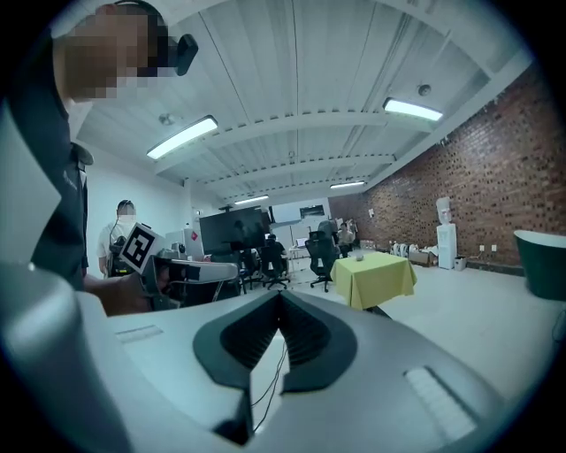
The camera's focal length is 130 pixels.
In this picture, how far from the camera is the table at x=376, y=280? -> 100.7 centimetres
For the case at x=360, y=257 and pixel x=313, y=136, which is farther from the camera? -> Pixel x=313, y=136
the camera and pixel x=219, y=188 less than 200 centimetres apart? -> Nope
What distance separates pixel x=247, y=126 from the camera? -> 176.5 centimetres
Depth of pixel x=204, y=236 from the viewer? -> 225.9 centimetres
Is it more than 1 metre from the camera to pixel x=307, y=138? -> Yep
